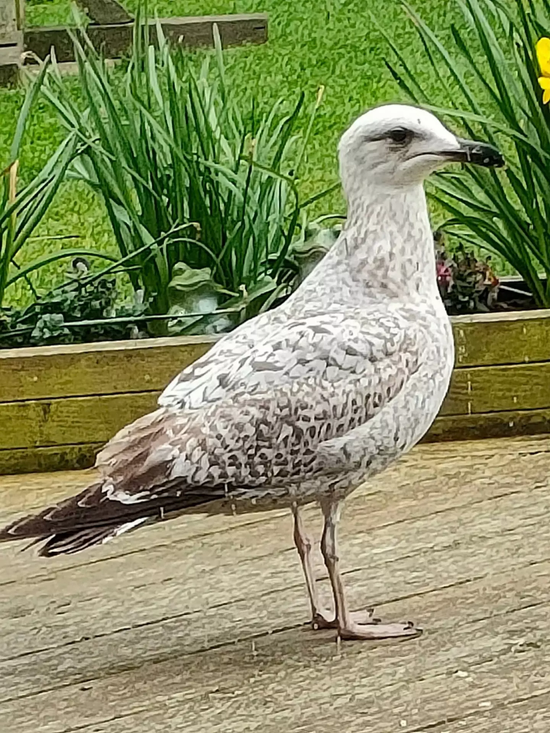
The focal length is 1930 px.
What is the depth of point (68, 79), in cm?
404.5
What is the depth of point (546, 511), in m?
3.532
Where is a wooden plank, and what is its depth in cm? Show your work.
Pixel: (172, 28)
Edge pixels: (24, 44), (266, 26)
Apparent size = √((266 - 24)² + (44 - 26)²) = 243 px
Physical size ≈ 50.0 cm
Depth = focal length × physical size / apparent size = 1930 × 50.0 / 243 = 397.1 cm
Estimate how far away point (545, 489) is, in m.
3.642
